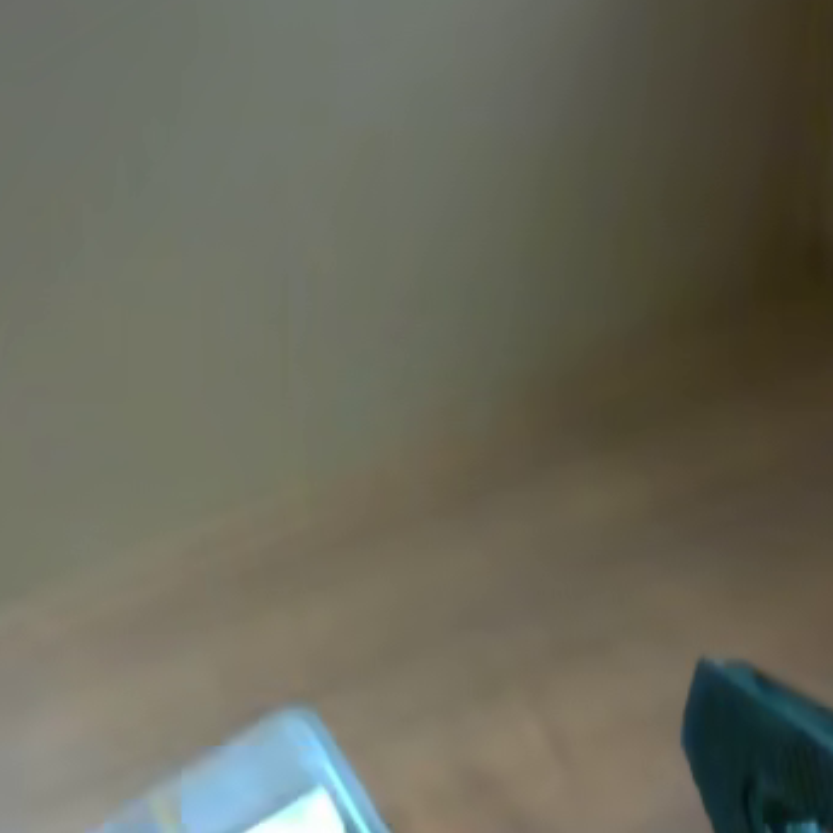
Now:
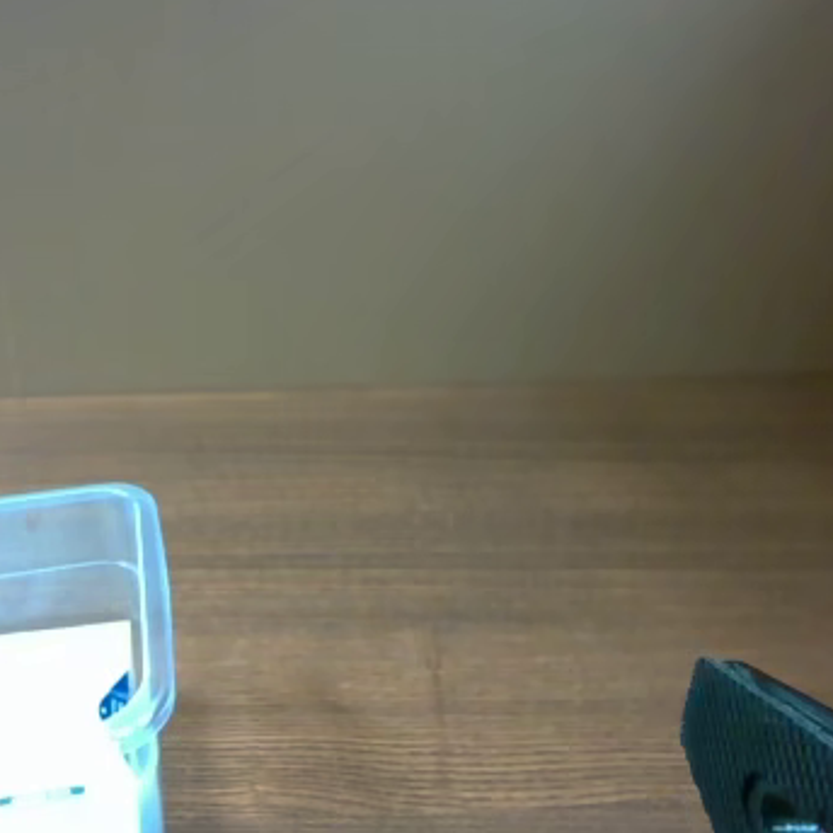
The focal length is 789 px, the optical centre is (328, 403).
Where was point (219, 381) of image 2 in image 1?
[256, 489]
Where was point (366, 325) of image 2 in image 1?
[360, 400]
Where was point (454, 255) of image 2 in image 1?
[412, 320]
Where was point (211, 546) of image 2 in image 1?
[330, 666]
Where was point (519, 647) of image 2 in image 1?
[595, 677]
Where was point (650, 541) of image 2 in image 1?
[657, 533]
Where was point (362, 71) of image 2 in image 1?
[285, 215]
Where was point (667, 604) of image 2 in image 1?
[688, 593]
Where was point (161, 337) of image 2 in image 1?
[196, 477]
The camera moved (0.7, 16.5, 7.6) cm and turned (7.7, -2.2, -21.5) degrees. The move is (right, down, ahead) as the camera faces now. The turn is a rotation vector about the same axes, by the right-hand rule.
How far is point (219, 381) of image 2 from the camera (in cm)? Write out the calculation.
Match in image 1: (256, 489)
Lens distortion: small
Corrected for the turn = (256, 489) rotated by (-7.7, 2.2, 21.5) degrees = (238, 568)
Shift in y = 568 - 381 = 187 px
Pixels from centre = 568 - 403 = 165 px
Depth = (focal length * move down - pixels from centre * move ahead) / shift = (789 * 16.5 - 165 * 7.6) / 187 = (13018.5 - 1254) / 187 = 11764.5 / 187 = 62.9 cm
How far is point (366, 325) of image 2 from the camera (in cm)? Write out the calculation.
Match in image 1: (360, 400)
Lens distortion: small
Corrected for the turn = (360, 400) rotated by (-7.7, 2.2, 21.5) degrees = (369, 522)
Shift in y = 522 - 325 = 197 px
Pixels from centre = 522 - 403 = 119 px
Depth = (focal length * move down - pixels from centre * move ahead) / shift = (789 * 16.5 - 119 * 7.6) / 197 = (13018.5 - 904.4) / 197 = 12114.1 / 197 = 61.5 cm
